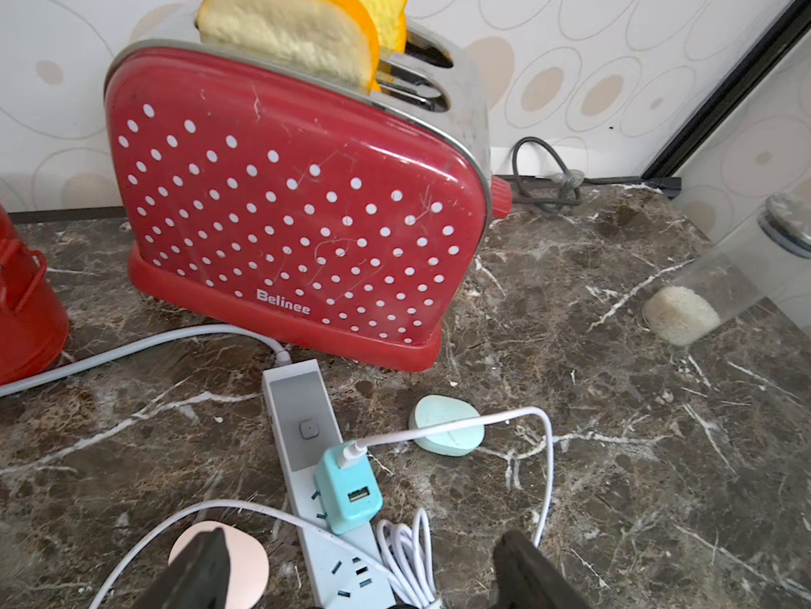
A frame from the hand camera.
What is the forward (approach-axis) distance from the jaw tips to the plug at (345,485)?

Around 9.6 centimetres to go.

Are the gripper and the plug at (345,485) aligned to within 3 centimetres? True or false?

False.

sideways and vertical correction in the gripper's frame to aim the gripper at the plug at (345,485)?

You'd move 0.7 centimetres left and 8.3 centimetres down.

